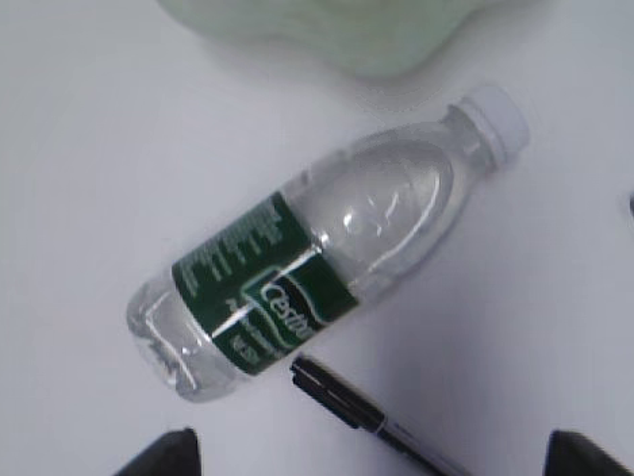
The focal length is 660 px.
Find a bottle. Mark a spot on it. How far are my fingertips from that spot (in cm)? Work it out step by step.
Where the fingertips would meet: pixel (368, 475), depth ≈ 12.0 cm
Bottle: pixel (323, 246), depth ≈ 24.9 cm
Ahead = object depth - fingertip depth = 24.9 - 12.0 = 12.9 cm
Right of the fingertips ≈ -1.4 cm
Down from the fingertips ≈ -5.2 cm
Distance = √(ahead² + right² + down²) = √(12.9² + (-1.4)² + (-5.2)²) = 14.0 cm
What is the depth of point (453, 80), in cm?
29.4
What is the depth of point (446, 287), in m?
0.307
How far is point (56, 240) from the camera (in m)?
0.302
